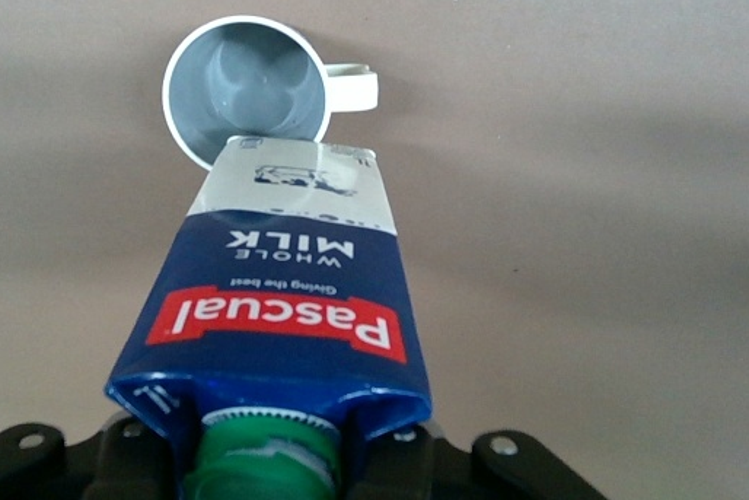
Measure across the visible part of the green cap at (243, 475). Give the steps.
Real size ≈ 2.7 cm
Opposite edges: (188, 475), (335, 475)
Apparent size = 335 - 188 = 147 px
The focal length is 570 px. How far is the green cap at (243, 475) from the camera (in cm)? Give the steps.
Depth = focal length * real size / apparent size = 570 * 2.7 / 147 = 10.5 cm
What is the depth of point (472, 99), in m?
0.369
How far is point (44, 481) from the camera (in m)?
0.104
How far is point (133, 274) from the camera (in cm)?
41.1
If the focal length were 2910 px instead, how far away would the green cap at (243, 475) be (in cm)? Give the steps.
Depth = focal length * real size / apparent size = 2910 * 2.7 / 147 = 53.4 cm
